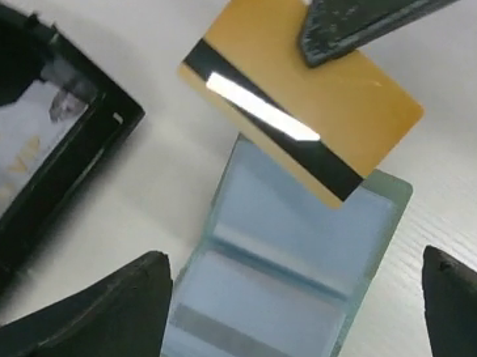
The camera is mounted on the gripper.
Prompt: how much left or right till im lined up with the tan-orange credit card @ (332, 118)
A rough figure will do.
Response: right by 14 mm

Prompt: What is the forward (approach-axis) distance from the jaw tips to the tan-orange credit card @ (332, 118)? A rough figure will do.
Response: 67 mm

